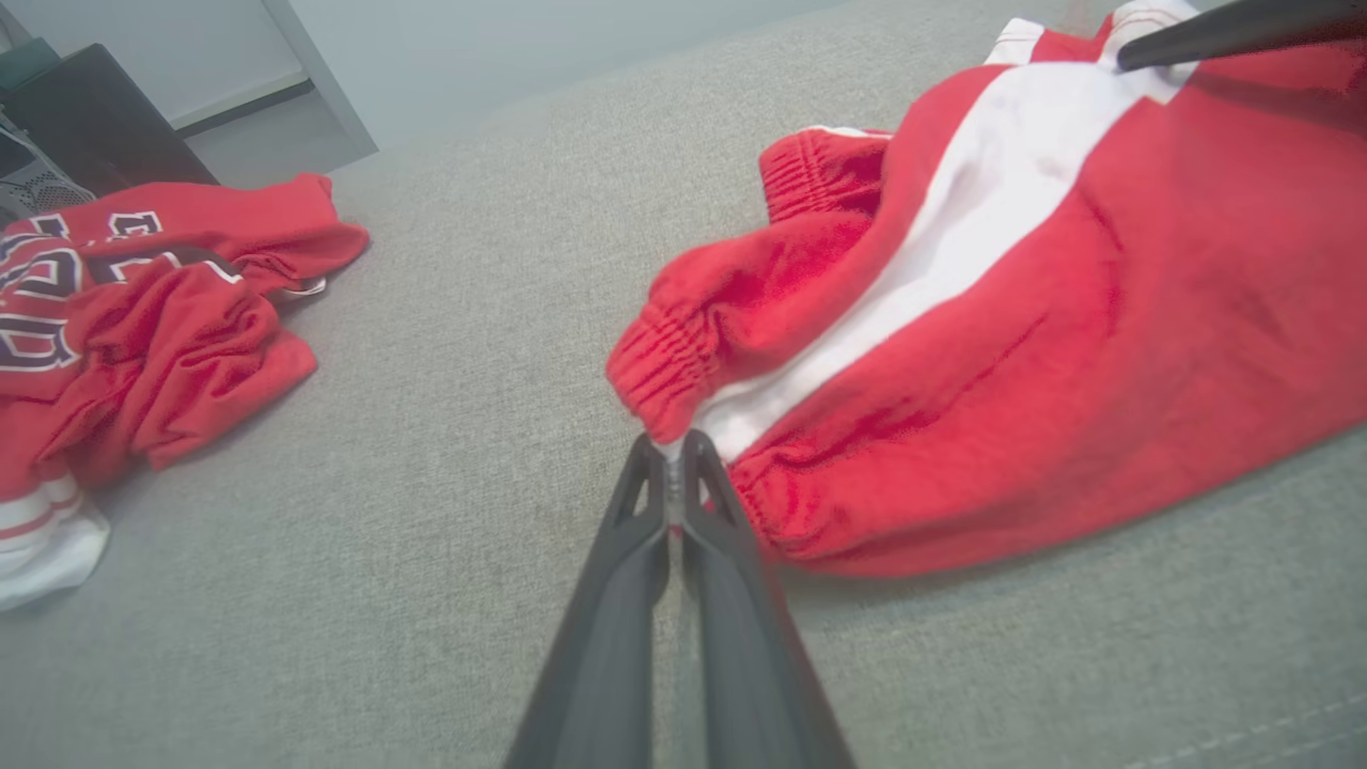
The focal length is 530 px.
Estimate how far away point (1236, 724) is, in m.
0.10
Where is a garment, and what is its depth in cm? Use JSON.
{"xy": [1015, 322], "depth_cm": 11.5}
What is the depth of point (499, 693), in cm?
13.3
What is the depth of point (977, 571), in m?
0.13
